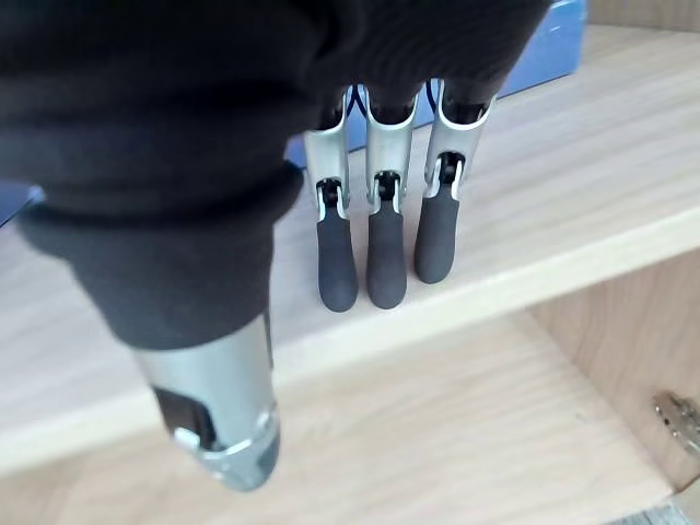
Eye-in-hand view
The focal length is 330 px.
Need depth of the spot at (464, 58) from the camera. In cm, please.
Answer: around 6.2 centimeters
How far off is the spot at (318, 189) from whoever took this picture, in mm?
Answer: around 133 millimeters
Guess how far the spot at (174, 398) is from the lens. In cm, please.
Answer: around 6.9 centimeters
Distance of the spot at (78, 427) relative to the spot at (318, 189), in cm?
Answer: around 14.1 centimeters
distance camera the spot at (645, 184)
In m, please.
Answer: around 0.128 meters
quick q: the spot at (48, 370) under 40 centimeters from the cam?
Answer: yes
